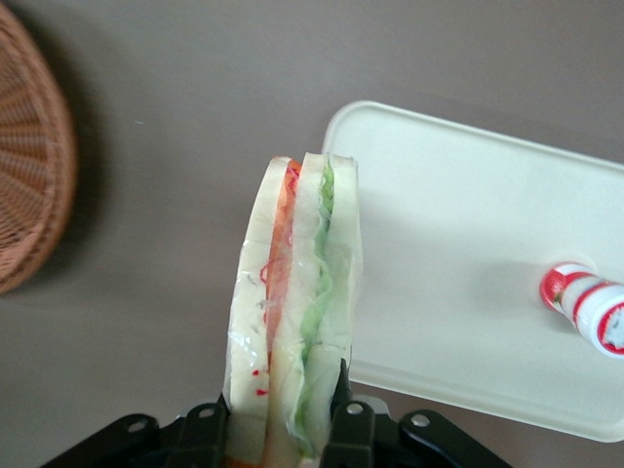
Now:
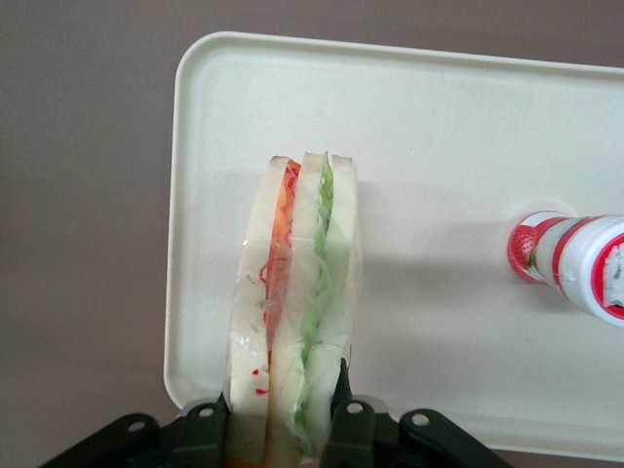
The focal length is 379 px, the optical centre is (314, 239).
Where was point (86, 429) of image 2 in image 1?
[213, 362]
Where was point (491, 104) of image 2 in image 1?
[553, 182]
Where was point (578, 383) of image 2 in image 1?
[570, 382]
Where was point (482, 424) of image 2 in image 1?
[496, 399]
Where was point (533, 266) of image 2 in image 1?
[559, 303]
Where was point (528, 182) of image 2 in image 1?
[567, 240]
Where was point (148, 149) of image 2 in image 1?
hidden
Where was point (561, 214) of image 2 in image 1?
[586, 270]
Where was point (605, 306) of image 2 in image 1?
[604, 344]
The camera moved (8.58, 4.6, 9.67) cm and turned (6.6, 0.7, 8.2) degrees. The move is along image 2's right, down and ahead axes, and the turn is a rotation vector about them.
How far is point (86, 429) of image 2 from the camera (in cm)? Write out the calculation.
Match in image 1: (213, 362)
Lens distortion: small
With the camera's turn undone = (213, 362) rotated by (-6.6, -0.7, -8.2) degrees = (226, 427)
Disparity in x = 226 - 86 = 140 px
Pixels from centre = 226 - 314 = -88 px
Depth = (focal length * move right - pixels from centre * move ahead) / disparity = (379 * 8.58 - (-88) * 9.67) / 140 = (3251.82 - (-850.96)) / 140 = 4102.78 / 140 = 29.3 cm
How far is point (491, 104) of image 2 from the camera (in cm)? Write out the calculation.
Match in image 1: (553, 182)
Lens distortion: small
With the camera's turn undone = (553, 182) rotated by (-6.6, -0.7, -8.2) degrees = (536, 194)
Disparity in y = 194 - 104 = 90 px
Pixels from centre = 194 - 239 = -45 px
Depth = (focal length * move down - pixels from centre * move ahead) / disparity = (379 * 4.6 - (-45) * 9.67) / 90 = (1743.4 - (-435.15)) / 90 = 2178.55 / 90 = 24.2 cm
